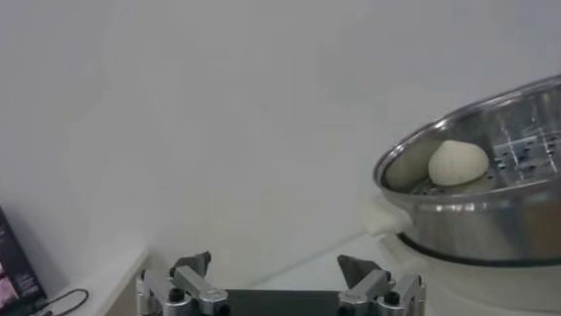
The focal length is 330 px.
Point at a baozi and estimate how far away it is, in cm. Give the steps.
Pixel: (457, 162)
Edge pixels: (455, 186), (461, 143)
Span in pixels = √((461 − 455)² + (186 − 143)²) = 43 px
Physical span ≈ 6.1 cm
Distance from the camera = focal length × physical span / span in pixels = 330 × 6.1 / 43 = 46.8 cm
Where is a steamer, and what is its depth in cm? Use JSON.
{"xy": [499, 203], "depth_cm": 26.7}
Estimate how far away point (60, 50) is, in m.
0.670
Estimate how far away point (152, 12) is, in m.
0.650
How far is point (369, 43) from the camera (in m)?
0.648
